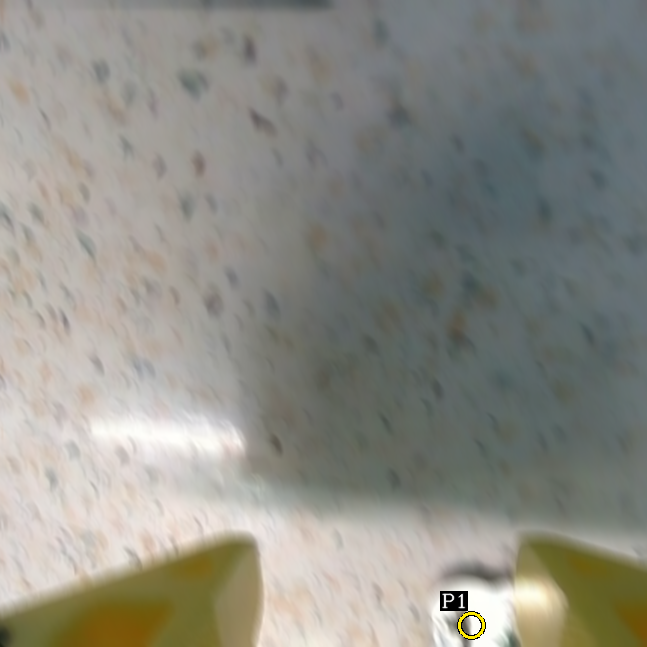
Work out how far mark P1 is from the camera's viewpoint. 11.4 centimeters
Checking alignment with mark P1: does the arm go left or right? right
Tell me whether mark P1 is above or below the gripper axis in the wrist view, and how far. 2.7 centimeters down
